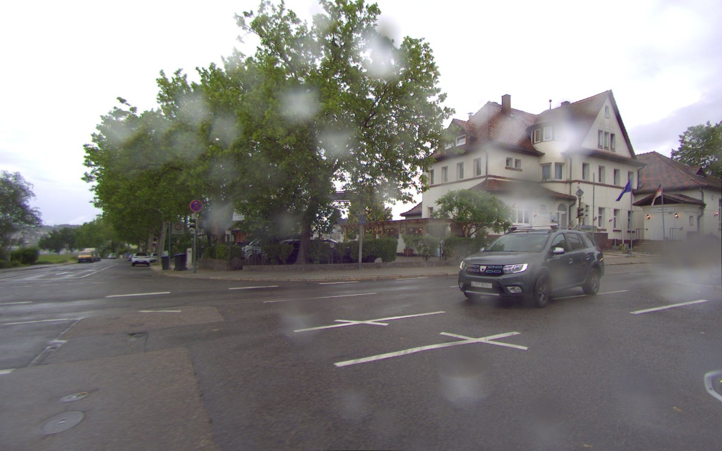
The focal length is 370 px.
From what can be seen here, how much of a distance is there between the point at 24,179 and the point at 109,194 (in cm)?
3208

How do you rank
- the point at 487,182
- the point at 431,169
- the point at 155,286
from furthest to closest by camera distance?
1. the point at 431,169
2. the point at 487,182
3. the point at 155,286

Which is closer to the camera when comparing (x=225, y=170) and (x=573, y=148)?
(x=225, y=170)

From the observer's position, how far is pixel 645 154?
39.1 meters

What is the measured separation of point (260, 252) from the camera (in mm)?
18743

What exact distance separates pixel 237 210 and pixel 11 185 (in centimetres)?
4373

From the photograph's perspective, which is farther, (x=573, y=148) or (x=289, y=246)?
(x=573, y=148)

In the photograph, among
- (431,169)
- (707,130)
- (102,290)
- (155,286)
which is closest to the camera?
(102,290)

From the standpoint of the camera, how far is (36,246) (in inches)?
1989

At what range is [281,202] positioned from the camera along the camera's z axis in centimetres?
1766

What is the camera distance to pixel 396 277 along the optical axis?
13637mm

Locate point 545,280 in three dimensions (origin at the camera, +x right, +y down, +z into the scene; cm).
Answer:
(366, 101, 748)

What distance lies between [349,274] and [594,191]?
89.9 ft

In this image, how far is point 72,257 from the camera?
226ft

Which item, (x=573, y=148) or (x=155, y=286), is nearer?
(x=155, y=286)

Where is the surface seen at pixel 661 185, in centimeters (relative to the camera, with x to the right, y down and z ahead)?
(2612, -363, 3248)

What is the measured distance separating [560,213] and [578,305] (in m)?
27.8

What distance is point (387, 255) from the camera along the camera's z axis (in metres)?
17.3

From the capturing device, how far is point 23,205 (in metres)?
40.3

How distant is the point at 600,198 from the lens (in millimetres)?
32577

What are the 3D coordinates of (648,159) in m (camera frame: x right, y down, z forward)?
(29.08, -6.78, 37.76)

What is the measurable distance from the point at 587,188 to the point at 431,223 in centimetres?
1646

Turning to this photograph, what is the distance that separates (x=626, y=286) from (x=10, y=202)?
53.3 metres
